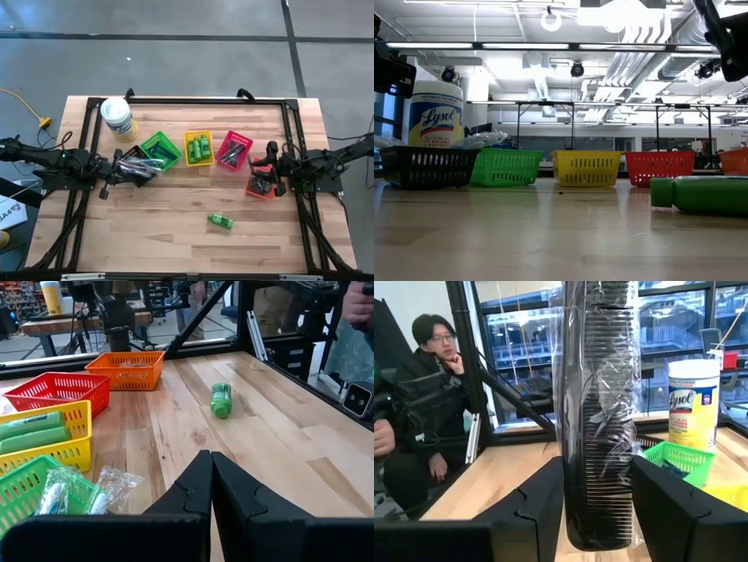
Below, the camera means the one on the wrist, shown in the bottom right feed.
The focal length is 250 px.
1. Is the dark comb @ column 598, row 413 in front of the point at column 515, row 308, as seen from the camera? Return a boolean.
True
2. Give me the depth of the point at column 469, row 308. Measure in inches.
Roughly 28.5 in.
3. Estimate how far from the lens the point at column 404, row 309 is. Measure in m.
It's 2.913 m away.
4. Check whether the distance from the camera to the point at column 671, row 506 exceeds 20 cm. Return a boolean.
False
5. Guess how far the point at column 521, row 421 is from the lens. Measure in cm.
It's 89.5 cm away.
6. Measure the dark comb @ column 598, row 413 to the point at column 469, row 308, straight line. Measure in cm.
Best guess: 75.1 cm.
